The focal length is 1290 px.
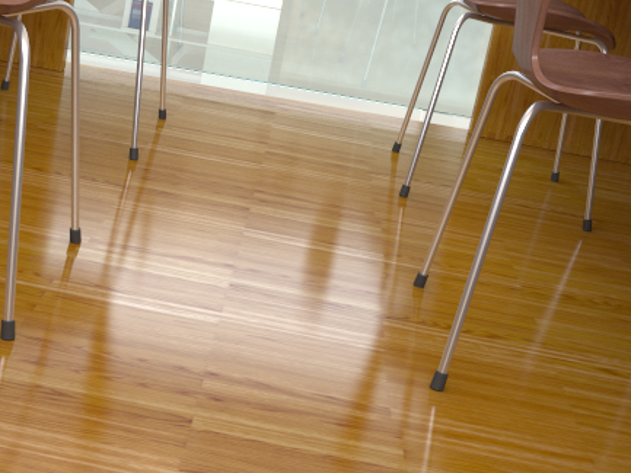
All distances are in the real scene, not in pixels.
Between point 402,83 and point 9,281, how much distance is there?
1967mm

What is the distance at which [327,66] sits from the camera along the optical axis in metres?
3.31

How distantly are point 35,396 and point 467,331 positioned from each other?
0.72 m

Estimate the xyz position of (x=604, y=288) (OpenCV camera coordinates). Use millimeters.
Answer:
(479, 88, 2224)

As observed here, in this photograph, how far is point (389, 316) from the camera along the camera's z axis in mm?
1876

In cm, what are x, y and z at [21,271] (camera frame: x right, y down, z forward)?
(-41, 5, 175)

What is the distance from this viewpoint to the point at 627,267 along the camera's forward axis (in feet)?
7.84

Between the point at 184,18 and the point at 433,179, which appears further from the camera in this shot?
the point at 184,18

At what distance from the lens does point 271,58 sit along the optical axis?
10.8 ft

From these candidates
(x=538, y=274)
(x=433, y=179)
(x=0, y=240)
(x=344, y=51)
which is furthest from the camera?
(x=344, y=51)

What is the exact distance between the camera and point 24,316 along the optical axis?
160 cm

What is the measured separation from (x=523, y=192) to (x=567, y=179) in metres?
0.25

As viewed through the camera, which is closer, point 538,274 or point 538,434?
point 538,434

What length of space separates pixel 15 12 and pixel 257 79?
5.90ft

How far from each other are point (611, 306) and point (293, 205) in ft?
1.90

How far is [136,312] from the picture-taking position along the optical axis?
1.69 metres

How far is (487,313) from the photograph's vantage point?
6.48 ft

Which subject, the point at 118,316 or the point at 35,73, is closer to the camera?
the point at 118,316

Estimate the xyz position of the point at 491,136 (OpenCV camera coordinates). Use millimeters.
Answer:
(441, -254, 3324)

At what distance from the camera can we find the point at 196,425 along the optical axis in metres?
1.40

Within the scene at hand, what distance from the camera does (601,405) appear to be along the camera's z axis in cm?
171

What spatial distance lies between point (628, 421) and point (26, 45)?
2.88 feet

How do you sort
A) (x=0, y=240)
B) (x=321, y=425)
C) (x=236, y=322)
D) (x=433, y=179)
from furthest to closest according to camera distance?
(x=433, y=179) > (x=0, y=240) > (x=236, y=322) > (x=321, y=425)
